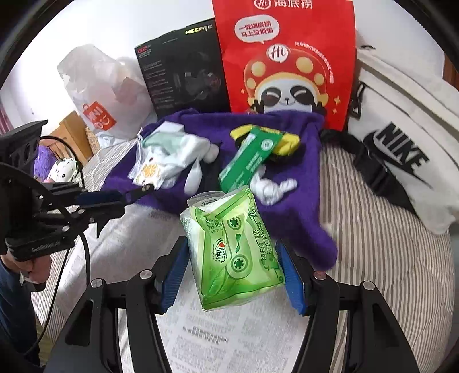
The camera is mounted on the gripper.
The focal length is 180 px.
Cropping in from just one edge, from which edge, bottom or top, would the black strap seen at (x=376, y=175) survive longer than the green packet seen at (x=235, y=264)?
bottom

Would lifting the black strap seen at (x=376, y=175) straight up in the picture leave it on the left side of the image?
no

